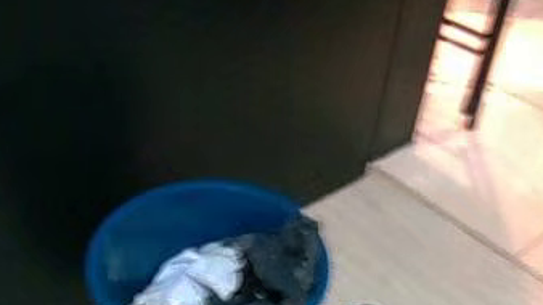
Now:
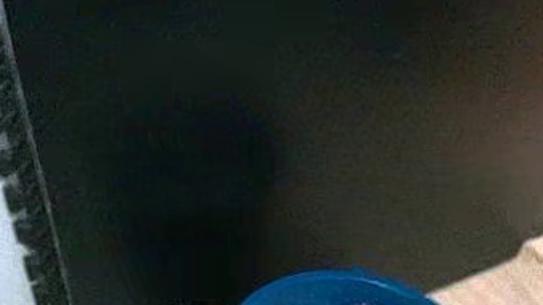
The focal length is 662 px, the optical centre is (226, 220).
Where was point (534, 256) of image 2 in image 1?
[380, 173]
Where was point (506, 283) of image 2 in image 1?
[358, 198]
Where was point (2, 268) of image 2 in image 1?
out of view
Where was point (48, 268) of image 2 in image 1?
out of view
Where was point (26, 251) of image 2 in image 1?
out of view
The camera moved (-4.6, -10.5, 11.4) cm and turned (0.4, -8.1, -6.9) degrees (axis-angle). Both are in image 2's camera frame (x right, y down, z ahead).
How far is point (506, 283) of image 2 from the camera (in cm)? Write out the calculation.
Same point in image 1: (358, 198)
Lens distortion: small
Without the rotation = (358, 198) rotated by (-0.4, 8.1, 6.9) degrees = (460, 224)
Disparity in y = 224 − 283 = -59 px
Pixels from centre = 224 − 220 = 4 px
Depth = (focal length × move down − pixels from centre × move ahead) / disparity = (662 × (-10.5) − 4 × 11.4) / (-59) = (-6951 − 45.6) / (-59) = -6996.6 / (-59) = 118.6 cm
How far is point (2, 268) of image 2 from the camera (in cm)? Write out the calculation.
Same point in image 1: out of view, so can't triangulate
Depth ≈ 85.7 cm
